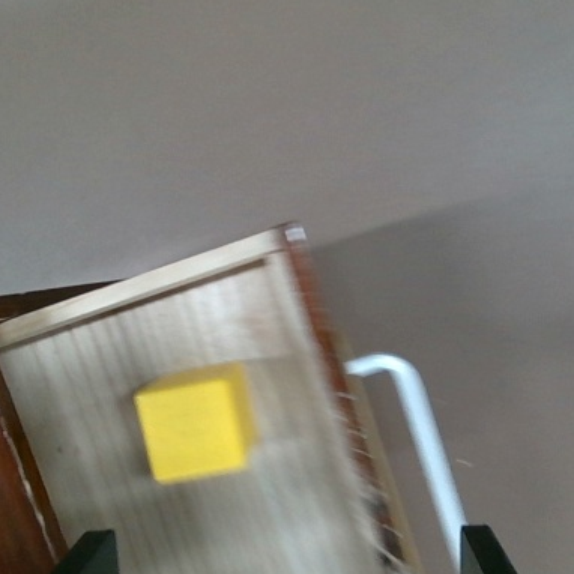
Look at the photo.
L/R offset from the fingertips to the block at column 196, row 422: left: 5 cm
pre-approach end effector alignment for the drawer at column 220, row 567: left: 5 cm; down: 10 cm
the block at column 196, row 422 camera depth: 27 cm
